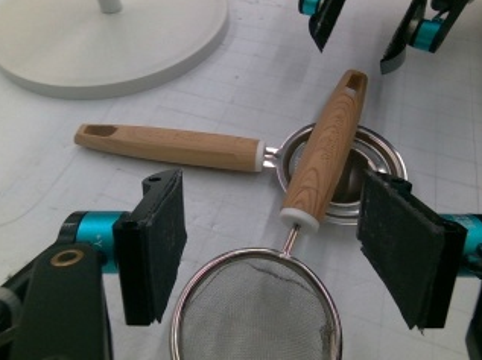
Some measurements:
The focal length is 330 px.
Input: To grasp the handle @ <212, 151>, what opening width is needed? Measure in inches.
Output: About 0.8 inches.
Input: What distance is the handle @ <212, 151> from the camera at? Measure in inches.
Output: Estimated at 7.6 inches.
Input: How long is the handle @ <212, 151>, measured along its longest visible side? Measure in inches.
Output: Best guess, 4.7 inches.
